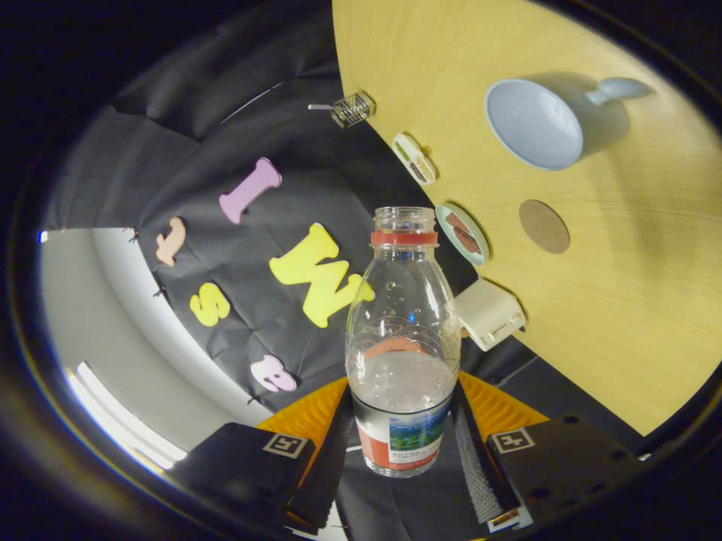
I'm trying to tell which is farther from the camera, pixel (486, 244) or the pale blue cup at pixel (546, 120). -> Pixel (486, 244)
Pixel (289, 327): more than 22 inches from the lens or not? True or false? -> True
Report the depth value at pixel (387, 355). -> 3.9 inches
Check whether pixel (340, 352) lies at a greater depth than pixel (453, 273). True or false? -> True
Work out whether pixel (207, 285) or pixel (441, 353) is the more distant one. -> Pixel (207, 285)
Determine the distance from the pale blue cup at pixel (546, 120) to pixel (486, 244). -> 19.8 inches
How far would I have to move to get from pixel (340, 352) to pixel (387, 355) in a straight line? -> 36.5 inches
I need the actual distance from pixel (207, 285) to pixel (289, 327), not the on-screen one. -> 19.1 inches
